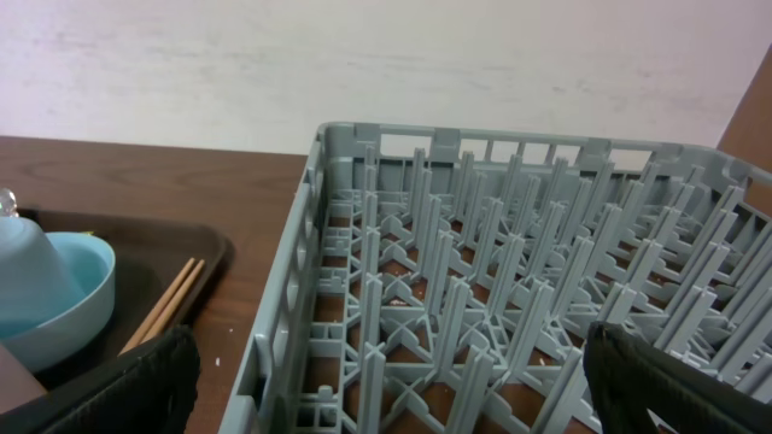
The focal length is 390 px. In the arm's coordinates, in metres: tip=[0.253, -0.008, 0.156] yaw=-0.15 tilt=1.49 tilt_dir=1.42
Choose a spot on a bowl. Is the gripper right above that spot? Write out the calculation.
Bowl: at (50, 342)
Spot straight below the gripper: below the picture
Offset right in the picture ≈ -0.211 m
Offset up in the picture ≈ 0.113 m
Picture right, in the arm's axes = (cos(yaw), sin(yaw)) = (cos(-0.15), sin(-0.15)) = (0.989, -0.149)
Picture up, in the arm's axes = (-sin(yaw), cos(yaw)) = (0.149, 0.989)
Move = offset right × picture right + offset up × picture up = -0.211 × (0.989, -0.149) + 0.113 × (0.149, 0.989) = (-0.192, 0.143) m
New position = tip + move = (0.253, -0.008) + (-0.192, 0.143) = (0.061, 0.135) m
Length of the move = √((-0.192)² + 0.143²) = 0.239 m
Lined up (within 0.02 m)? 0.239 ≥ 0.02, so no
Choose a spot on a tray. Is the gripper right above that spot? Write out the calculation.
Tray: at (153, 245)
Spot straight below the gripper: below the picture
Offset right in the picture ≈ -0.222 m
Offset up in the picture ≈ 0.256 m
Picture right, in the arm's axes = (cos(yaw), sin(yaw)) = (cos(-0.15), sin(-0.15)) = (0.989, -0.149)
Picture up, in the arm's axes = (-sin(yaw), cos(yaw)) = (0.149, 0.989)
Move = offset right × picture right + offset up × picture up = -0.222 × (0.989, -0.149) + 0.256 × (0.149, 0.989) = (-0.181, 0.286) m
New position = tip + move = (0.253, -0.008) + (-0.181, 0.286) = (0.072, 0.278) m
Length of the move = √((-0.181)² + 0.286²) = 0.338 m
Lined up (within 0.02 m)? 0.338 ≥ 0.02, so no
